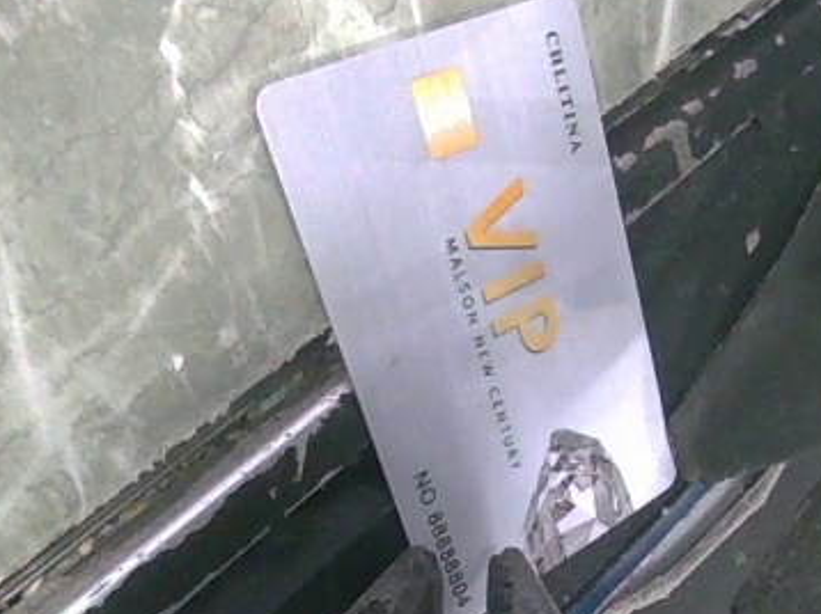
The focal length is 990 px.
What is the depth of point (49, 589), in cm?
12.1
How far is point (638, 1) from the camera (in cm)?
15.7
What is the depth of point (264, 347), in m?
0.13
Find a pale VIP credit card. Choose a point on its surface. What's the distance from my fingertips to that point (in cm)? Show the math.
Where the fingertips would meet: pixel (461, 567), depth ~ 14.9 cm
Pale VIP credit card: pixel (434, 136), depth ~ 14.0 cm
Forward = object depth - fingertip depth = 14.0 - 14.9 = -0.9 cm
Right of the fingertips ~ -0.3 cm
Down from the fingertips ~ -6.2 cm
Total distance = sqrt(forward**2 + right**2 + down**2) = sqrt((-0.9)**2 + (-0.3)**2 + (-6.2)**2) = 6.3 cm
